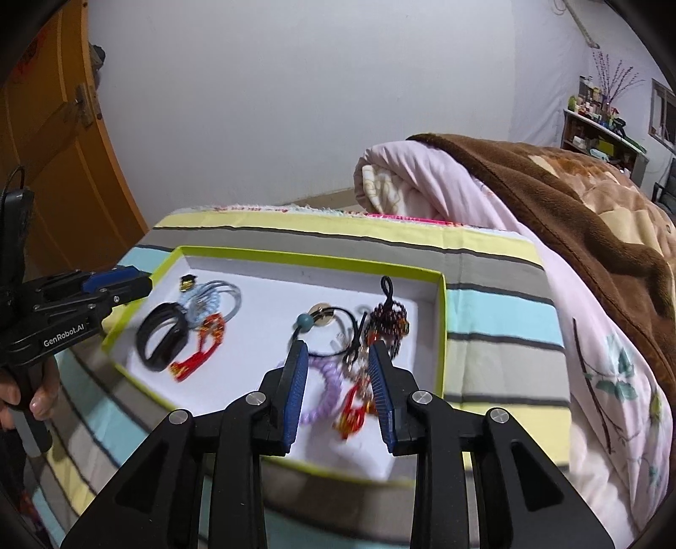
is the point at (333,444) behind the point at (304,180) depth-wise
True or false?
false
In terms of depth, which comes first from the camera: the point at (268,463) or the point at (255,105)?
the point at (268,463)
Work out which of the point at (417,118) and the point at (518,211) is closer to the camera.
the point at (518,211)
How far does the point at (518,211) sit from the point at (333,444)? Use m.
about 0.445 m
distance camera the point at (388,115)
Use m.
about 1.035 m
Tell me how far it is between the point at (268,463) and the point at (417,118). Use m.
about 1.393 m
